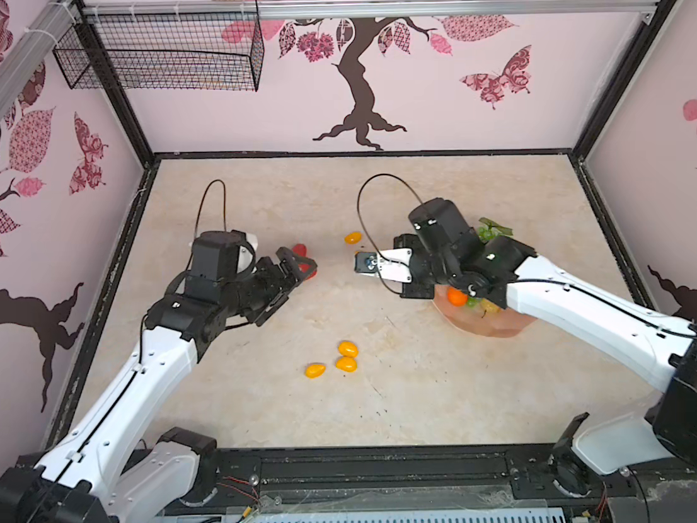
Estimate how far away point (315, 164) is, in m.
1.227
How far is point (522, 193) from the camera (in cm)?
117.6
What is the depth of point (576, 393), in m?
0.851
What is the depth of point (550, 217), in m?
1.100
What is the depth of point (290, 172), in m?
1.214
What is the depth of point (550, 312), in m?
0.528
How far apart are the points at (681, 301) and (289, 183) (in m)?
0.908
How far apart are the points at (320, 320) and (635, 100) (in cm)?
89.9
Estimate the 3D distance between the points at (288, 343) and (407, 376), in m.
0.240
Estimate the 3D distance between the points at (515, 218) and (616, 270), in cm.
23.6
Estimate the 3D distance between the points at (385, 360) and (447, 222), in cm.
39.7
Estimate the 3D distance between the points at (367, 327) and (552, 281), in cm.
47.2
